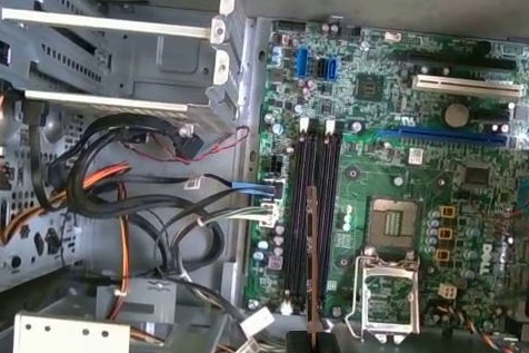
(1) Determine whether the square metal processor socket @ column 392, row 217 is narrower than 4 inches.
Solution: yes
